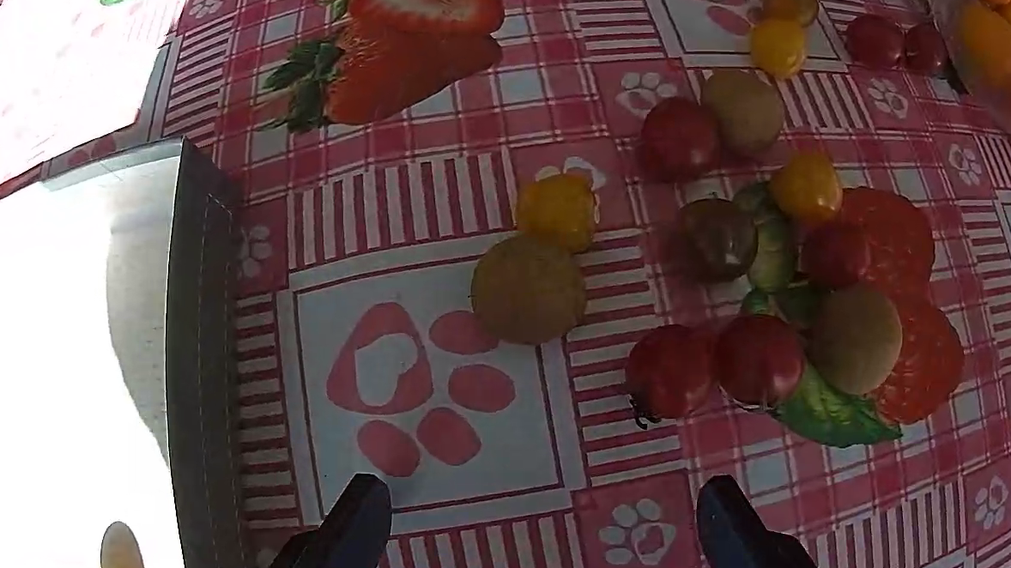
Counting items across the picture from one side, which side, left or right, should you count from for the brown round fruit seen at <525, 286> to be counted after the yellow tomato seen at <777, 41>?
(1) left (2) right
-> 2
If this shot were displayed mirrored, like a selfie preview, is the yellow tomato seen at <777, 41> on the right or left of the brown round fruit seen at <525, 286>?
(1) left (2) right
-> 1
